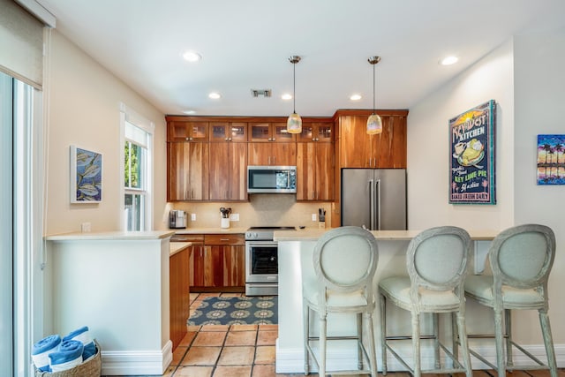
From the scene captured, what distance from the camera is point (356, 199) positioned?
3.90 m

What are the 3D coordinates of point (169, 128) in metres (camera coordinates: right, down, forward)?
(-1.68, -0.89, 4.21)

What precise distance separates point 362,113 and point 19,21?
3.45m

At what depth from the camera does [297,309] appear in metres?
2.19

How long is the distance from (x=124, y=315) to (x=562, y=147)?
11.4ft

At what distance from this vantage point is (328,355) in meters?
2.16

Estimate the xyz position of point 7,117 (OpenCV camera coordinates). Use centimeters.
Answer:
(-173, -44, 179)

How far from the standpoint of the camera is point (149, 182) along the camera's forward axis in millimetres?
3650

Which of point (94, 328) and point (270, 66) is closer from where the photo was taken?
point (94, 328)

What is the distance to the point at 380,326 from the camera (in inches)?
82.8

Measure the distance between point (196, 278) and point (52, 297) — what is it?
1.98m

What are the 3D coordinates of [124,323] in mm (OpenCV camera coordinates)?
(-1161, 990, 2086)

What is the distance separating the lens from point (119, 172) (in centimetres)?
285

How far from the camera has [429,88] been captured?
3133mm

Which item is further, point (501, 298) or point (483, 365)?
point (483, 365)

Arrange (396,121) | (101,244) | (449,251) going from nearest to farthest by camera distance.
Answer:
(449,251), (101,244), (396,121)

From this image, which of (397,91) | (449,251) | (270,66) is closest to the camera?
(449,251)

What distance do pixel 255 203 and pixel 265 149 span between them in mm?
888

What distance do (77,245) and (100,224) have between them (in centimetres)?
51

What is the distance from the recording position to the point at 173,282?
2395mm

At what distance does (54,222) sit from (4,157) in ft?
1.69

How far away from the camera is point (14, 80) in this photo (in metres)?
1.84

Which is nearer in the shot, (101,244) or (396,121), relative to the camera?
(101,244)
